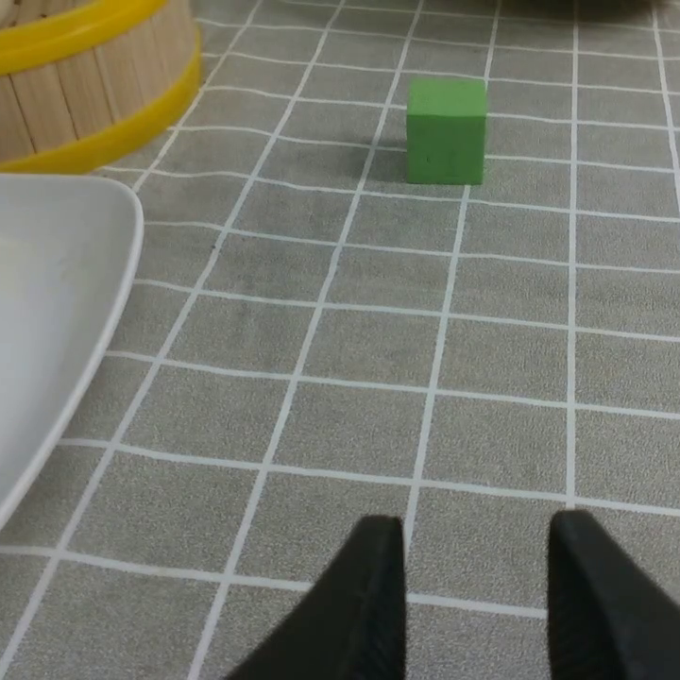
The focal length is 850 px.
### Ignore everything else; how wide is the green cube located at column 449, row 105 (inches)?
Roughly 1.3in.

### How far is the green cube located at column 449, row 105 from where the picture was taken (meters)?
About 0.349m from the camera.

